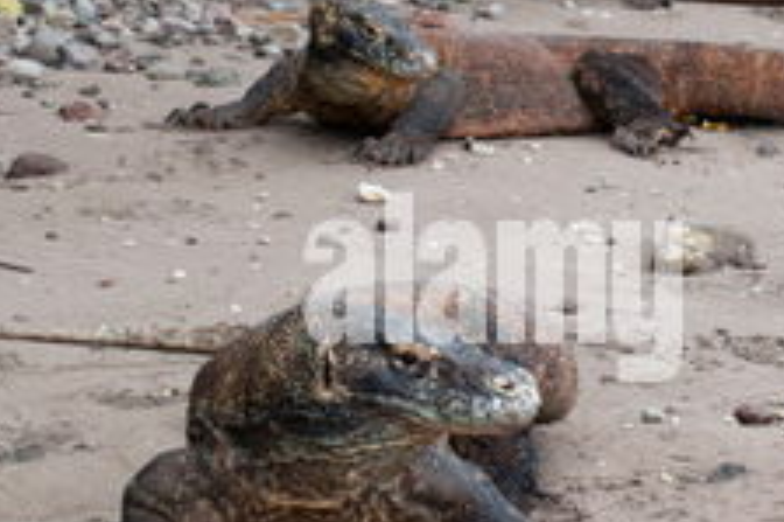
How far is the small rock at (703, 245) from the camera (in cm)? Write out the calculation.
Opposite edges: (645, 249), (758, 249)
Physical size ≈ 35.5 cm
Apparent size = 758 − 645 = 113 px
Focal length ≈ 2330 px
Distance from the camera = focal length × physical size / apparent size = 2330 × 35.5 / 113 = 732.0 cm
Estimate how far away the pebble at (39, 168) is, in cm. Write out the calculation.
Opposite edges: (4, 172), (67, 166)
Physical size ≈ 21.3 cm
Apparent size = √((67 − 4)² + (172 − 166)²) = 63 px
Distance from the camera = focal length × physical size / apparent size = 2330 × 21.3 / 63 = 787.8 cm
